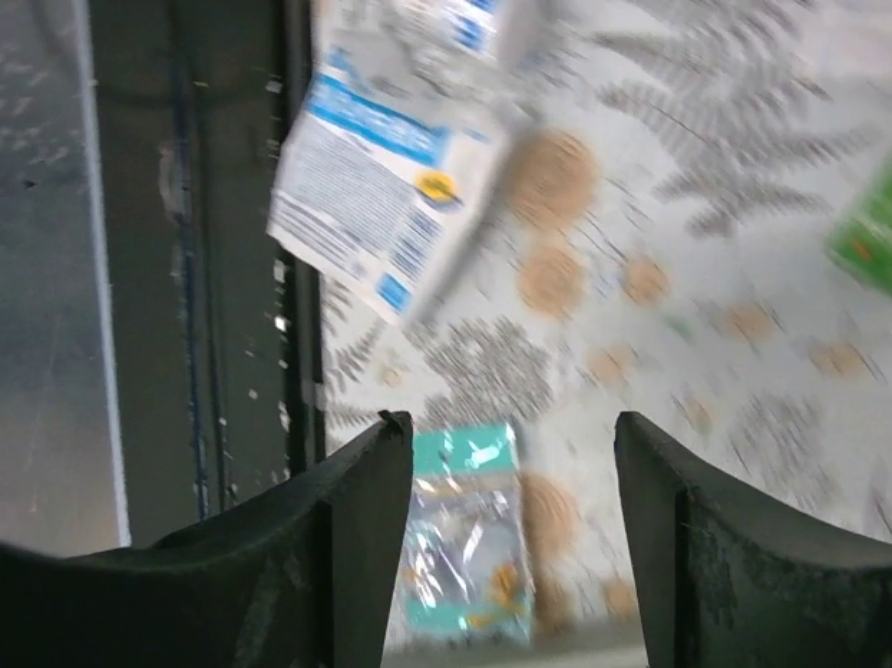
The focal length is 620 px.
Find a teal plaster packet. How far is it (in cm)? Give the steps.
Pixel: (466, 551)
Opposite edges: (462, 427), (471, 639)
Size in the image = sqrt((471 - 462)^2 + (639 - 427)^2) = 212 px
Real size ≈ 9.6 cm
Depth = focal length * real size / size in the image = 620 * 9.6 / 212 = 28.1 cm
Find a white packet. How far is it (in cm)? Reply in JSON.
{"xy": [386, 179], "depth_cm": 25.7}
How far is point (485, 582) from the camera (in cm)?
27.5
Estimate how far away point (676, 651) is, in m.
0.095
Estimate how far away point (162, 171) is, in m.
0.322
